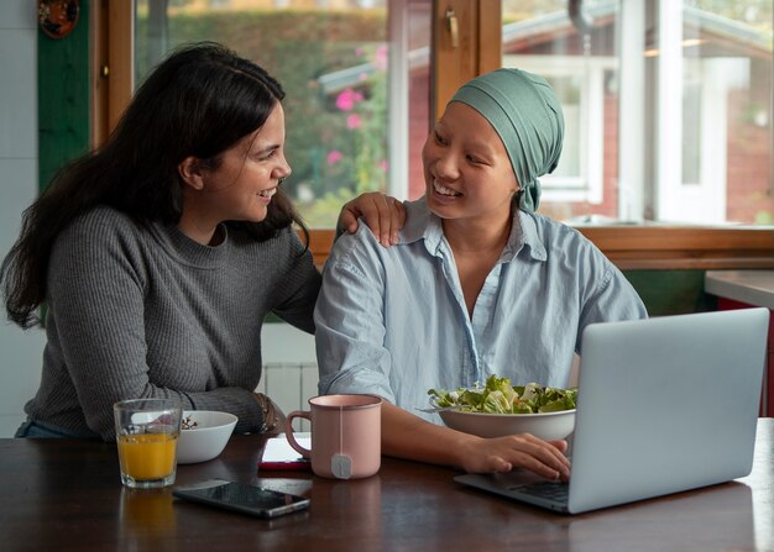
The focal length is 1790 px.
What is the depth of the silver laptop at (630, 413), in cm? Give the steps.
Opposite edges: (454, 480), (754, 448)
Real size across the line of sight: about 35.5 cm
Size in the image = sqrt((754 - 454)^2 + (480 - 448)^2) = 302 px
Depth = focal length * real size / size in the image = 1790 * 35.5 / 302 = 210.4 cm
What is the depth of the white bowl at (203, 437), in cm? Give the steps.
Opposite edges: (178, 437), (230, 437)
Real size across the line of sight: about 6.6 cm
Size in the image = 230 - 178 = 52 px
Depth = focal length * real size / size in the image = 1790 * 6.6 / 52 = 227.2 cm
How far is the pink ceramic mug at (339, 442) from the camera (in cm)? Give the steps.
Opposite edges: (286, 436), (381, 436)
Real size across the line of sight: about 11.7 cm
Size in the image = 381 - 286 = 95 px
Depth = focal length * real size / size in the image = 1790 * 11.7 / 95 = 220.5 cm
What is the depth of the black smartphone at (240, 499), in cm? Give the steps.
Opposite edges: (172, 491), (309, 505)
Real size across the line of sight: about 15.9 cm
Size in the image = sqrt((309 - 172)^2 + (505 - 491)^2) = 138 px
Depth = focal length * real size / size in the image = 1790 * 15.9 / 138 = 206.2 cm
